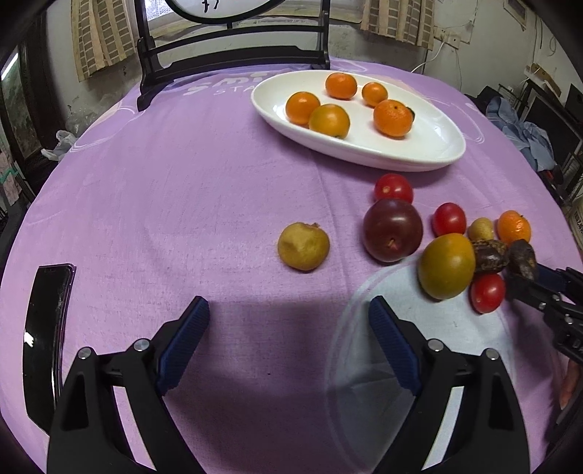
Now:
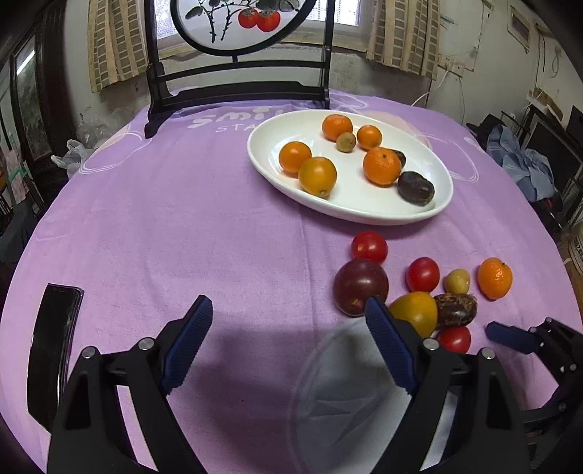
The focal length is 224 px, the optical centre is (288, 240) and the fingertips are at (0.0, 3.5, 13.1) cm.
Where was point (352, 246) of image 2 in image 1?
[375, 189]
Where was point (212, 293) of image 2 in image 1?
[222, 248]
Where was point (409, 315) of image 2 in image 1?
[449, 256]
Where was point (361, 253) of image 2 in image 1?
[387, 196]
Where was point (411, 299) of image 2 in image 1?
[447, 240]
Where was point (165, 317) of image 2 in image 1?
[167, 281]
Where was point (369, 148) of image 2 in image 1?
[376, 104]
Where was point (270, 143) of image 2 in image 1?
[274, 99]
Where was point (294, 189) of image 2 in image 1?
[308, 132]
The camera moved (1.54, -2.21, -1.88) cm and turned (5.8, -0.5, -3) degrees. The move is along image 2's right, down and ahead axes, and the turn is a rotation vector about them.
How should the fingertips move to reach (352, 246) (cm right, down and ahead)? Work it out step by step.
Same point in image 1: (375, 189)
Lens distortion: too large to triangulate
Depth ≈ 16.7 cm
Right of the camera = (x − centre x) × depth ÷ focal length = (352 − 288) × 16.7 ÷ 224 = 4.8 cm
Down from the camera = (y − centre y) × depth ÷ focal length = (246 − 240) × 16.7 ÷ 224 = 0.4 cm
From the fingertips = (right, down, depth) − fingertips = (4.8, 0.4, 16.7) − (0.0, 3.5, 13.1) = (4.8, -3.1, 3.6) cm
Is that point where the fingertips would close? no
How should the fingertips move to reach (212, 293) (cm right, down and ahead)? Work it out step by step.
Same point in image 1: (222, 248)
Lens distortion: too large to triangulate
Depth ≈ 15.5 cm
Right of the camera ≈ -5.6 cm
Down from the camera ≈ 3.9 cm
From the fingertips = (right, down, depth) − fingertips = (-5.6, 3.9, 15.5) − (0.0, 3.5, 13.1) = (-5.6, 0.4, 2.4) cm
Is that point where the fingertips would close? no
